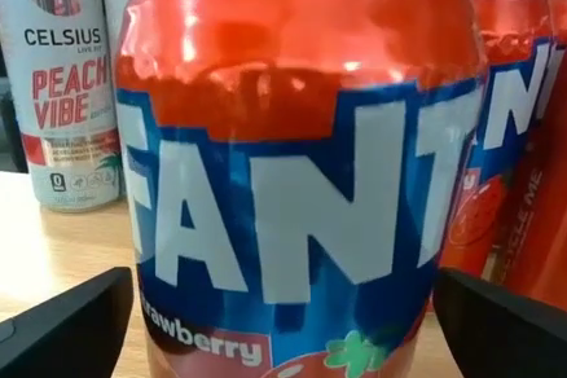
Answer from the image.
**What's the distance to the red Fanta can at [291, 196] from the camera position in millimetres? No need to be exact.**
61

**Based on the wrist camera, what up or down move of the end effector aligns it with the red Fanta can at [291, 196] in millimetres? No need to be exact.**
up: 37

